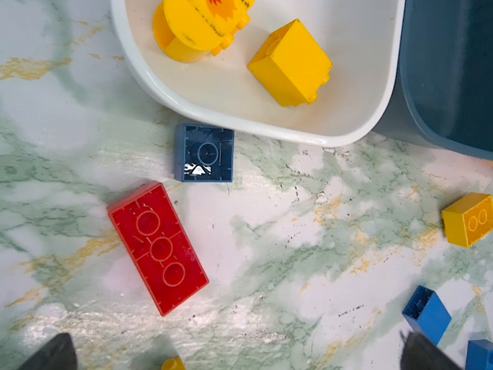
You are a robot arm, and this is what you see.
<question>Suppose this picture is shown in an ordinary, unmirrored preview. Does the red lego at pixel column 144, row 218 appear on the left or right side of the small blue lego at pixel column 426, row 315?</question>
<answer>Left</answer>
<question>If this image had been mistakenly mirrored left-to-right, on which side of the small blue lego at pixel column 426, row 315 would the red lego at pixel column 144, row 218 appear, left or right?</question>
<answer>Right</answer>
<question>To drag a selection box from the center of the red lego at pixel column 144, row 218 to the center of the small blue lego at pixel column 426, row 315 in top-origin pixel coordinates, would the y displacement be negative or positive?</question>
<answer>Positive</answer>
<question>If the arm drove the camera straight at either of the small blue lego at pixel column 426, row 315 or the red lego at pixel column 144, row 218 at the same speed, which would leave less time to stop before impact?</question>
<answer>The red lego</answer>
